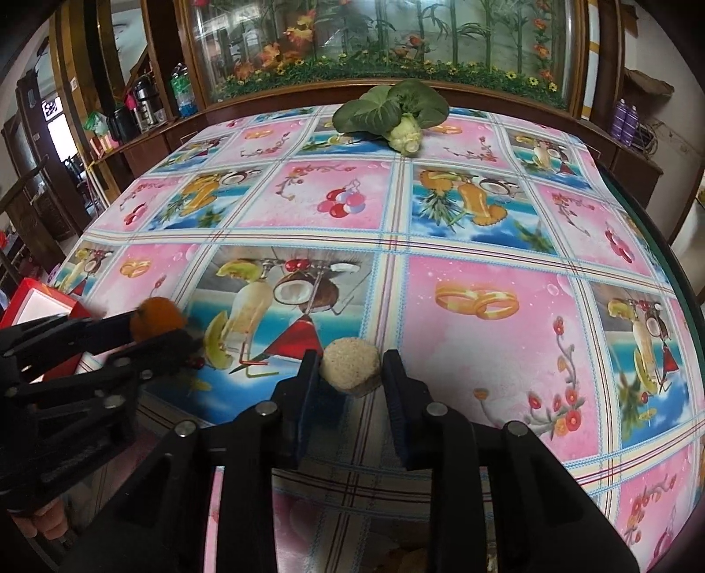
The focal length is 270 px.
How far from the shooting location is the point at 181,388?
0.412 ft

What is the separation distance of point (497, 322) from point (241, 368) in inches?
5.62

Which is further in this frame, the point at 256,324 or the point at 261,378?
the point at 256,324

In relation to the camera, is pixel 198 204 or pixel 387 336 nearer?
pixel 387 336

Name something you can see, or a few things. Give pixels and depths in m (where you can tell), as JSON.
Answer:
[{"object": "beige ball", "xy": [350, 363], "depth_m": 0.113}, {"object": "greens", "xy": [391, 112], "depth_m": 0.251}, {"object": "glass cabinet", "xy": [396, 44]}]

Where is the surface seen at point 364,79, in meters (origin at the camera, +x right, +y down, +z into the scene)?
(0.060, -0.867, 0.870)

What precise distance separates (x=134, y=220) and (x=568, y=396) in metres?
0.455

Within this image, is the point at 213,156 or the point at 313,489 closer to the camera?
the point at 313,489

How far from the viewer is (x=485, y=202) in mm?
210

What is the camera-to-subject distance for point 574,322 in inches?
5.04

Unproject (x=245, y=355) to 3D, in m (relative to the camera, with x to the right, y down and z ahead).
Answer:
(-0.057, 0.036, 0.137)

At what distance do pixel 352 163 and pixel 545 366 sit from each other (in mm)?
259

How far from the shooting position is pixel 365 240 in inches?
7.31

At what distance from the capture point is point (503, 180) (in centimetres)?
23.8

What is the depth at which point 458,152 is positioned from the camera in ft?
0.932

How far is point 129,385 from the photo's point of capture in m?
0.076

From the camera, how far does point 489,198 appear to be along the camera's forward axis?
21.5 cm

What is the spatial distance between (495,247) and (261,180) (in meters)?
0.237
